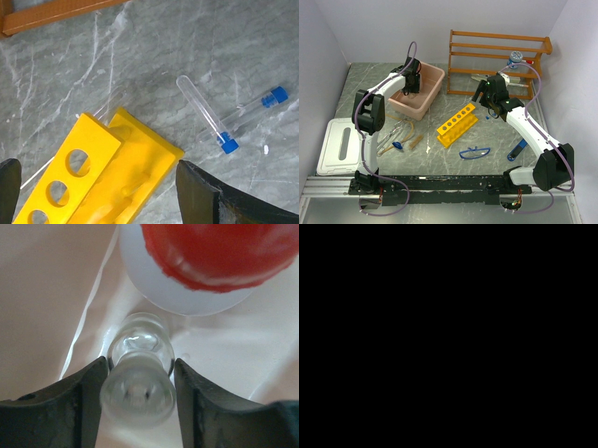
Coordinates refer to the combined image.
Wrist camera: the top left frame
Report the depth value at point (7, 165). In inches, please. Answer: 4.9 in.
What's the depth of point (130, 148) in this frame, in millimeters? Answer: 299 mm.
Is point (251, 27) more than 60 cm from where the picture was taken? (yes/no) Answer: No.
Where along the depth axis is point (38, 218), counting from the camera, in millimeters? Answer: 278 mm.
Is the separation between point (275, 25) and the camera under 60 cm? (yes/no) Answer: Yes.
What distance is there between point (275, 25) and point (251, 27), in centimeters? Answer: 1.9 cm.
